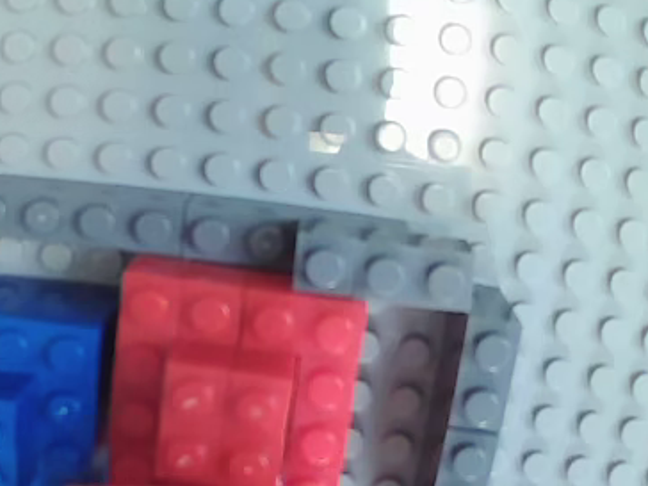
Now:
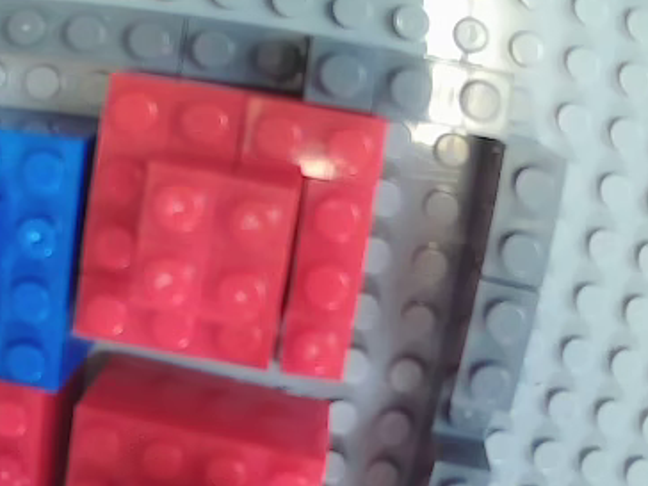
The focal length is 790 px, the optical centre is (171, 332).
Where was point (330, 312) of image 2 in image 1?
[322, 466]
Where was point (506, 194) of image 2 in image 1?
[468, 357]
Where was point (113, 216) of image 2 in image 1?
[133, 394]
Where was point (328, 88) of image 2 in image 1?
[313, 281]
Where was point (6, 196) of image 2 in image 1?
[36, 376]
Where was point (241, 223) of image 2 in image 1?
[246, 412]
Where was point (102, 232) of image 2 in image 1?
[125, 407]
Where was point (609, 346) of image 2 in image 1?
[565, 457]
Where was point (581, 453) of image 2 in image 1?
out of view
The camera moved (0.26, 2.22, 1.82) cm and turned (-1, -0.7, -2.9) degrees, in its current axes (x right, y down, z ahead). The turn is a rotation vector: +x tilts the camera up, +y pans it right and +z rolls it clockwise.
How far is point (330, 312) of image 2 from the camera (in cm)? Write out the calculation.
Same point in image 1: (322, 466)
Lens distortion: small
Corrected for the turn = (322, 466) rotated by (1, 0.7, 2.9) degrees = (325, 460)
Parallax in y = 460 − 312 = 148 px
Pixels from centre = 460 − 332 = 128 px
Depth = (focal length × move down − pixels from centre × move ahead) ÷ parallax = (790 × 2.22 − 128 × 1.82) ÷ 148 = (1753.8 − 232.96) ÷ 148 = 1520.84 ÷ 148 = 10.3 cm
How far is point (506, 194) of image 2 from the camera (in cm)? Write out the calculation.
Same point in image 1: (468, 357)
Lens distortion: too large to triangulate
Depth ≈ 9.6 cm
